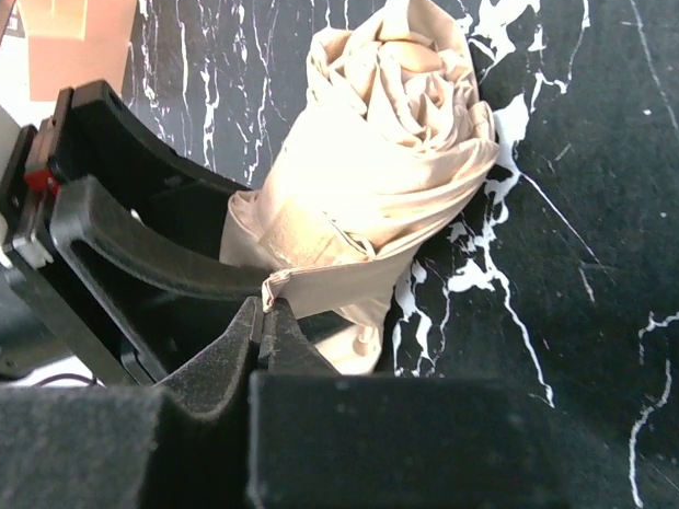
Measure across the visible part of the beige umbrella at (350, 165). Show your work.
Physical span ≈ 5.6 cm
Edges: (290, 130), (448, 222)
Apparent span = √((448 - 290)² + (222 - 130)²) = 183 px
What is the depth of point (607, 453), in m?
0.136
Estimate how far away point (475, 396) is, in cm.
3.3
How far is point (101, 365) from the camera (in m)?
0.150
